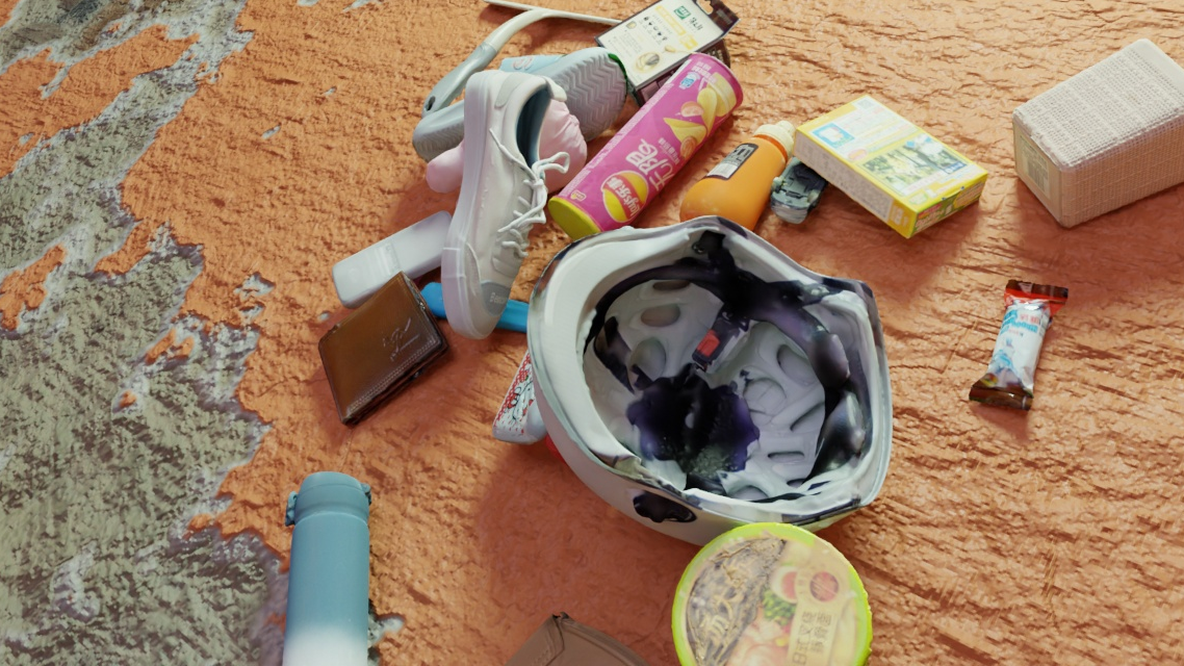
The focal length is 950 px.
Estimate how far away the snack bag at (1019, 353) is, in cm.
69.7
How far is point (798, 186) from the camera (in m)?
0.83
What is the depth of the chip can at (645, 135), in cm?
90.8
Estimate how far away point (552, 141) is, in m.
0.91
